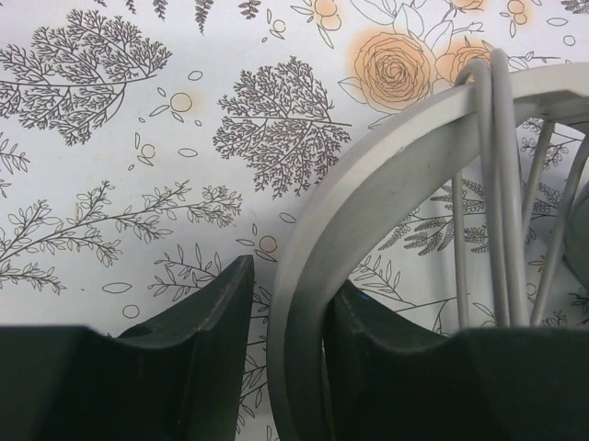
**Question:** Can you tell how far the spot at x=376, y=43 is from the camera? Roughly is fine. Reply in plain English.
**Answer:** From where the picture was taken, the spot at x=376, y=43 is about 169 millimetres away.

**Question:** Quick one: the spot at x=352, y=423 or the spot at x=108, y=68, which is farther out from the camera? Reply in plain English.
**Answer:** Between the spot at x=352, y=423 and the spot at x=108, y=68, the one that lies farther from the camera is the spot at x=108, y=68.

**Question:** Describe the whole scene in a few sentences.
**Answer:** Two dark gripper fingers are positioned on either side of a curved grey band, which looks like part of a pair of headphones. Thin grey rods or cords run alongside the band at the right. Everything is above a white surface printed with black line drawings of leaves and branches and some orange roses.

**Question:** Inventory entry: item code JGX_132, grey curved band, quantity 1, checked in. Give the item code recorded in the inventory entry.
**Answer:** The item code is JGX_132.

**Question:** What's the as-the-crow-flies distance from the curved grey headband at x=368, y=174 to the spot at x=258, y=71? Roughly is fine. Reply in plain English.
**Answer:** The curved grey headband at x=368, y=174 and the spot at x=258, y=71 are 91 millimetres apart.

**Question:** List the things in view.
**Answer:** In view are two dark gripper fingers, a curved grey band, thin grey rods or cords, and a white surface with a botanical print.

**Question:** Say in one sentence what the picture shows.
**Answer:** A dark two-fingered gripper is straddling a curved grey band over a white cloth-like surface with a floral and leaf print.

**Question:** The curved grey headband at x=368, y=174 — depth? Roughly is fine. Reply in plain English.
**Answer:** The camera is separated from the curved grey headband at x=368, y=174 by 98 millimetres.

